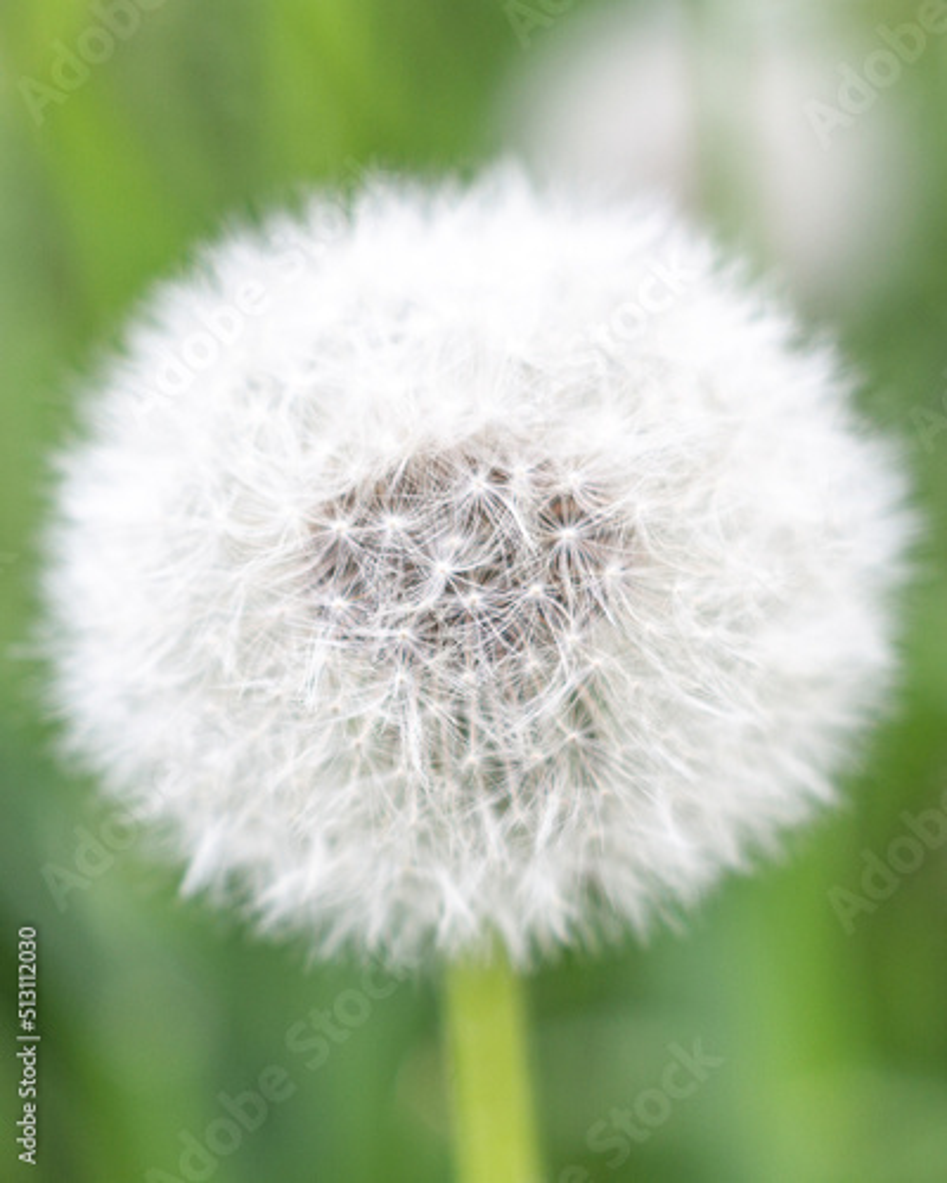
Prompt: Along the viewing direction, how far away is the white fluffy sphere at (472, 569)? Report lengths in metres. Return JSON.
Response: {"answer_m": 0.100}

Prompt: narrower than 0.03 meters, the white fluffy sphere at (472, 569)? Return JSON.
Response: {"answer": false}

